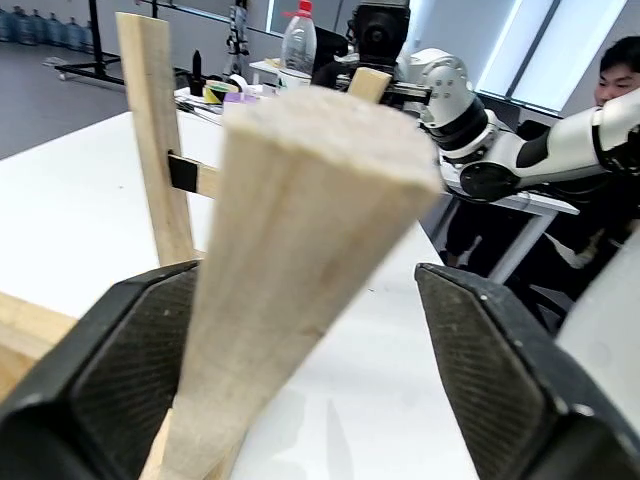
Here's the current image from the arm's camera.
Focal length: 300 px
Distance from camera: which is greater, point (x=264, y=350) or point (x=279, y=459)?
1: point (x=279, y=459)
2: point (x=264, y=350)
1
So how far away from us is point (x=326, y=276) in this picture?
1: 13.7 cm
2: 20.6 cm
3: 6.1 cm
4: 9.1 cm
3
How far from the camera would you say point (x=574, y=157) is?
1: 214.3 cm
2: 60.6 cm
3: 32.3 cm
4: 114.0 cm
3
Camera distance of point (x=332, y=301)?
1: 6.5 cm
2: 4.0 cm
1
